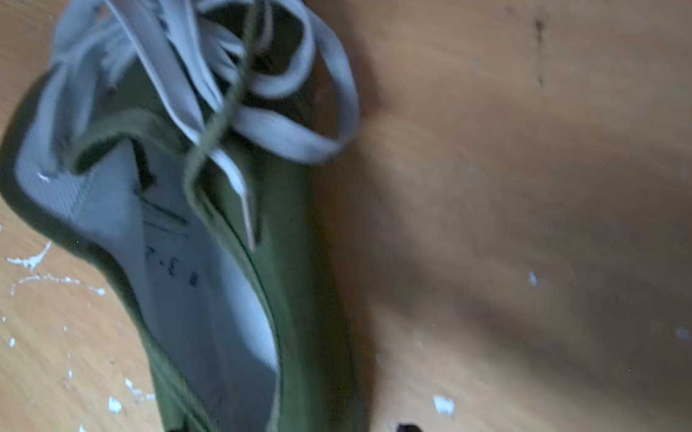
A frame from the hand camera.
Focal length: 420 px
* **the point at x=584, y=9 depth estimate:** 0.18 m
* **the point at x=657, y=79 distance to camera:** 0.17 m
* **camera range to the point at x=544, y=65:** 0.18 m
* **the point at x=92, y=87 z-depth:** 0.14 m
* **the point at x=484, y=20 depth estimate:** 0.19 m
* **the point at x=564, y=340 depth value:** 0.17 m
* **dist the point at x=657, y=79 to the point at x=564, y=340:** 0.10 m
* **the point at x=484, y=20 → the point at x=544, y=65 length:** 0.03 m
